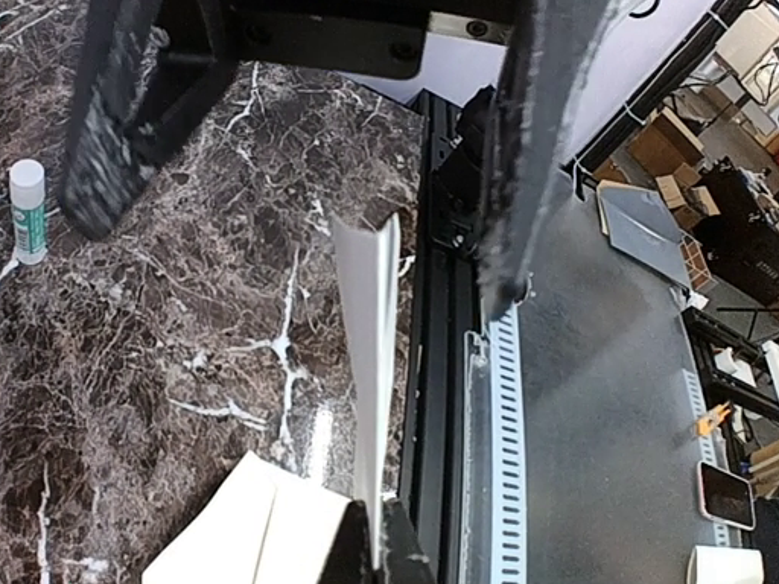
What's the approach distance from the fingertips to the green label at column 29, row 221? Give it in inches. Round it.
Something like 8 in.
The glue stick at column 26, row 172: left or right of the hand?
Left!
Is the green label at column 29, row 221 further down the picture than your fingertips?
No.
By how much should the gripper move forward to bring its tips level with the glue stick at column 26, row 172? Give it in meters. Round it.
0.21 m forward.
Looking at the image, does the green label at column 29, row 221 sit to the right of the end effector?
No.
